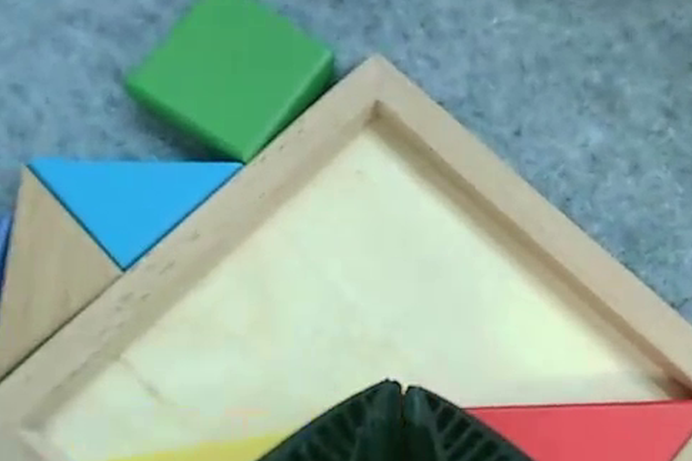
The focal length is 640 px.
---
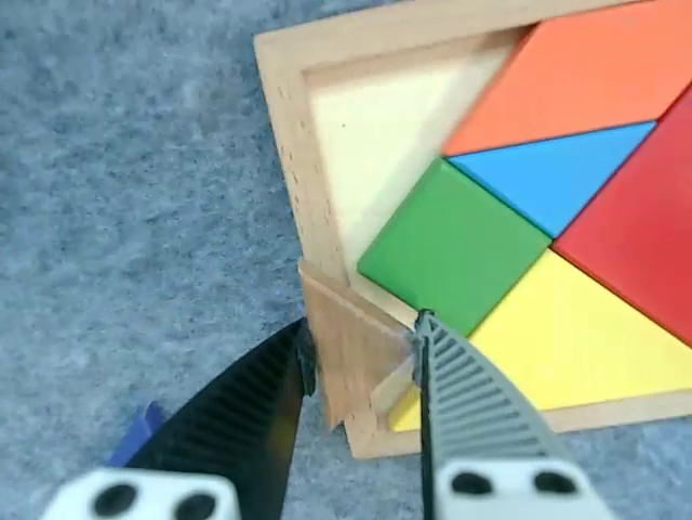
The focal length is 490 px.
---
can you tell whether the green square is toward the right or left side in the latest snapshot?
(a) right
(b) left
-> a
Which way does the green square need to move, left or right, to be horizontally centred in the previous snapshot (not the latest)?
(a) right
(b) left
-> a
